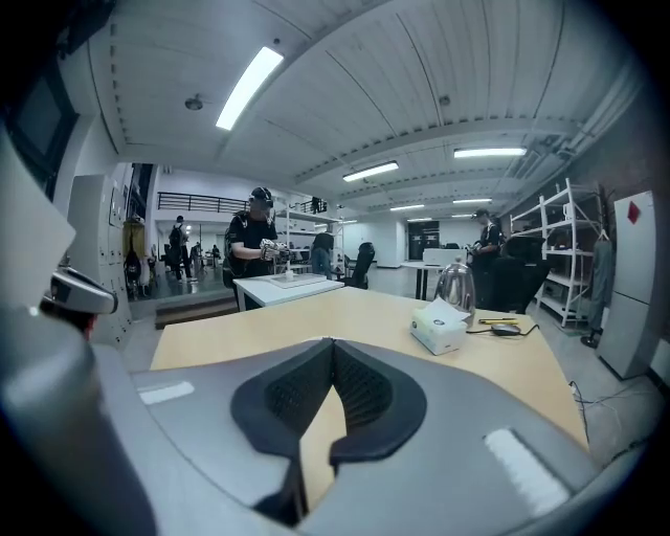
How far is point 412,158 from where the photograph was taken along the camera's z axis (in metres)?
2.687

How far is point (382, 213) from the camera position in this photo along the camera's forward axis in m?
5.044

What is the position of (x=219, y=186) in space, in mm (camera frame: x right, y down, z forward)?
(-5404, -3520, 5932)

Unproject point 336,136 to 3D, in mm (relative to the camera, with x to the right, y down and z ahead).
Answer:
(8, -2044, 2163)

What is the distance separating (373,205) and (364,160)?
2.376 metres

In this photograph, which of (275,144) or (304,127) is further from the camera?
(275,144)

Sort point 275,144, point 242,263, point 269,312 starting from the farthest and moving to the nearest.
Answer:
point 275,144 → point 242,263 → point 269,312

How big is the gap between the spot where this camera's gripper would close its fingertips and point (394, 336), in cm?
40.1

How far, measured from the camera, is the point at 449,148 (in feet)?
6.974

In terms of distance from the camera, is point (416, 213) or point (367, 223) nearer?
point (416, 213)

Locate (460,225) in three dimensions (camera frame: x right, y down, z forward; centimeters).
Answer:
(387.5, -116.3, 413.6)

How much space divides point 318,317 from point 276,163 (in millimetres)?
3472

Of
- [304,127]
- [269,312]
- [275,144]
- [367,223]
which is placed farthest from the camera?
[367,223]

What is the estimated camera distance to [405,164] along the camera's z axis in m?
2.967

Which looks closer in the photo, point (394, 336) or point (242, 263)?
point (394, 336)

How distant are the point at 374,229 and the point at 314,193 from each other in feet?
7.668

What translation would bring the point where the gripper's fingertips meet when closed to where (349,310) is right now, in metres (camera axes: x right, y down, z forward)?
(0.062, 0.149, 0.546)

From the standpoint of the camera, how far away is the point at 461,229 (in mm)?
4140

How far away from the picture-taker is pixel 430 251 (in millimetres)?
2193

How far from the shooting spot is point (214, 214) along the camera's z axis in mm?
6220

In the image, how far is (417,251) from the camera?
4763 mm

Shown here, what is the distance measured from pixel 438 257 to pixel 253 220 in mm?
2425

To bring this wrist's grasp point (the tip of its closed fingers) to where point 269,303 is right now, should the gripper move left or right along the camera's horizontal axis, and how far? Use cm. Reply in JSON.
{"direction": "left", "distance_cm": 31.9}

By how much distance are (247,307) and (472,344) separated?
1.600 m

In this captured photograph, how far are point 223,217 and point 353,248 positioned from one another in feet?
20.981

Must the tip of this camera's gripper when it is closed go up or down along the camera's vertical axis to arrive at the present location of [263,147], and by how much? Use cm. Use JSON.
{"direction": "up", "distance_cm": 208.6}

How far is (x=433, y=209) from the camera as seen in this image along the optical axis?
4.443 metres
